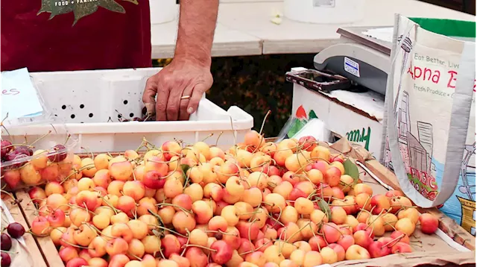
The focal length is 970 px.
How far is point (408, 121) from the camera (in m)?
1.472
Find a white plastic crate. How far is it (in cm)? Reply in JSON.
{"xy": [113, 101], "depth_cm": 182.3}
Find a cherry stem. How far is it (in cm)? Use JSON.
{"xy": [174, 206], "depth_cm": 133.5}
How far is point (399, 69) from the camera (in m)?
1.488
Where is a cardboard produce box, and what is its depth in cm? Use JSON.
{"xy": [343, 114], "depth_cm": 186.4}
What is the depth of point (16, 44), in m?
1.823
